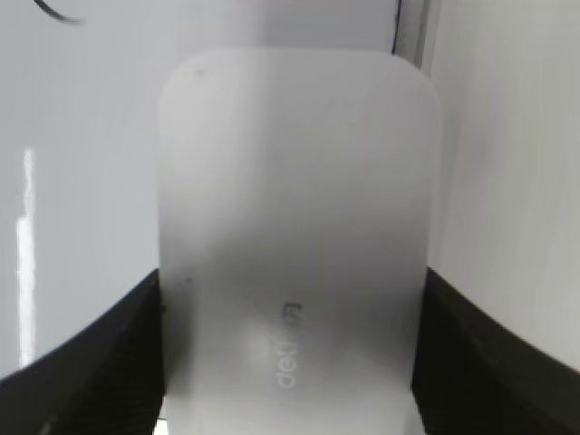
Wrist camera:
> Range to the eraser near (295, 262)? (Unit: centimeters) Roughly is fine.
About 10 cm from the camera.
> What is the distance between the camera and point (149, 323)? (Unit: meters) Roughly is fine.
I'd estimate 0.09 m.
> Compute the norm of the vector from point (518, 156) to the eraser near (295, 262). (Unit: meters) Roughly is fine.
Somewhere around 0.15 m.
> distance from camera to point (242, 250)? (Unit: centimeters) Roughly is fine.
Roughly 10 cm from the viewpoint.
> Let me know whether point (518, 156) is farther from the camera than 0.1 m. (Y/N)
Y
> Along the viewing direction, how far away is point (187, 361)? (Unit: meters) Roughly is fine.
It's about 0.11 m away.
